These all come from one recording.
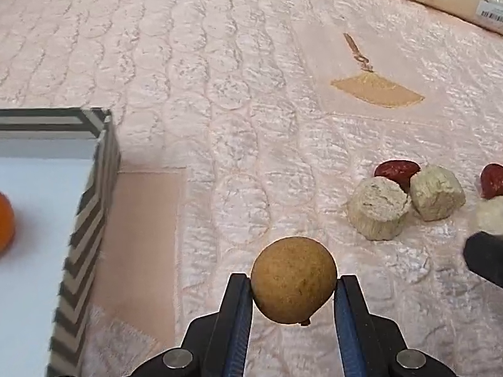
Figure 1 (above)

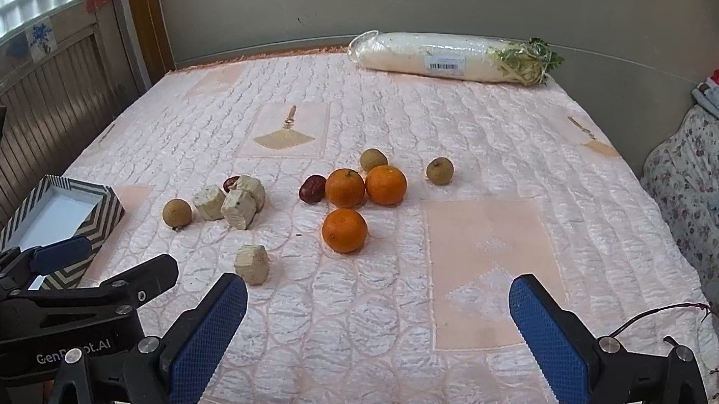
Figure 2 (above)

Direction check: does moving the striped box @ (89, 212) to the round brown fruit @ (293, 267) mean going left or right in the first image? Right.
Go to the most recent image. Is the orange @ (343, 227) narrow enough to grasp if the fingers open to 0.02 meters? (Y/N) N.
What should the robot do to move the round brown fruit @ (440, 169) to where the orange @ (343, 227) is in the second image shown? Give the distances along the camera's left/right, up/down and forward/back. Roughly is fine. Left 0.08 meters, down 0.04 meters, back 0.05 meters.
